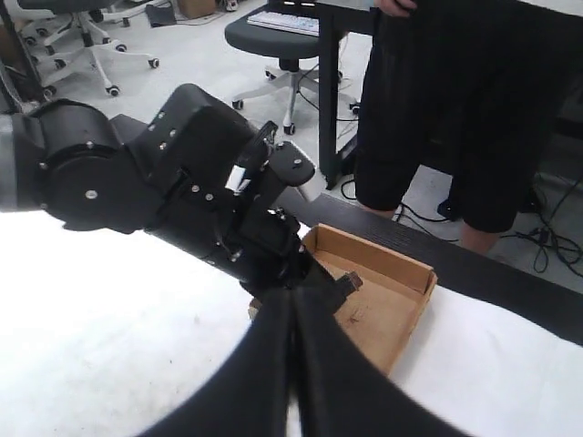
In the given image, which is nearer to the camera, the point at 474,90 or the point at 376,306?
the point at 376,306

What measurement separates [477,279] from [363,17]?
0.92 metres

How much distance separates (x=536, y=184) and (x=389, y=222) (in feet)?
4.48

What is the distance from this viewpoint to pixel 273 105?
2.27m

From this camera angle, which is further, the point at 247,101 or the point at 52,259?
the point at 247,101

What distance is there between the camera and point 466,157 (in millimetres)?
1056

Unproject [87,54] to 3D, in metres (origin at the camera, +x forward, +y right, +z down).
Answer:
(2.572, -1.163, -0.824)

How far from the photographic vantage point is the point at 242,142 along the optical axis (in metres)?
0.31

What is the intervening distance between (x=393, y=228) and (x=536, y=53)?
444mm

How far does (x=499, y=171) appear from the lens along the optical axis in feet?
3.27

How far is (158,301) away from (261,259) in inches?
9.76

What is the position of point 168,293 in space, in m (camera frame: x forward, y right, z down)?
(0.550, -0.150, 0.117)

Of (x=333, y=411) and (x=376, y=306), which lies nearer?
(x=333, y=411)

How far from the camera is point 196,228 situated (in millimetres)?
326

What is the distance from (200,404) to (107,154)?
0.787 ft

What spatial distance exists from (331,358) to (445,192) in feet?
5.68

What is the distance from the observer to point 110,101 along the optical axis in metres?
2.37

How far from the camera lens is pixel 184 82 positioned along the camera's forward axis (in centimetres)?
249.9

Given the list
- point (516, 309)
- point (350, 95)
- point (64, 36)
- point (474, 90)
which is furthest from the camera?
point (64, 36)

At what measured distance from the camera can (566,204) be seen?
163.6 centimetres

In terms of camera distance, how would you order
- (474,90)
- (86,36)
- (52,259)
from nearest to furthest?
(52,259)
(474,90)
(86,36)

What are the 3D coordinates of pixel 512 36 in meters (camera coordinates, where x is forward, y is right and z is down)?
(0.776, 0.380, -0.278)

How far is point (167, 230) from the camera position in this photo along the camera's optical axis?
0.32 m
